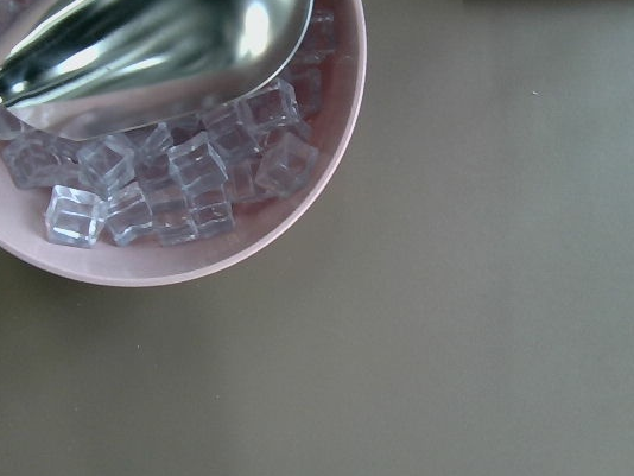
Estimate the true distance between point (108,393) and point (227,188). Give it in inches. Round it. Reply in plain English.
A straight line from point (108,393) to point (227,188) would be 6 inches long.

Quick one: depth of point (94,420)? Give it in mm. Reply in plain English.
The camera sees point (94,420) at a depth of 331 millimeters.

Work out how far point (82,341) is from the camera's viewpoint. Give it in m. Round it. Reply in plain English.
Looking through the camera, point (82,341) is about 0.33 meters away.

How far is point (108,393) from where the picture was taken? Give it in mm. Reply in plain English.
In camera coordinates, point (108,393) has a depth of 331 millimeters.

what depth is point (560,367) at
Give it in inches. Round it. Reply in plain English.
Looking through the camera, point (560,367) is about 14 inches away.

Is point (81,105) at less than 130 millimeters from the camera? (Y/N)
N

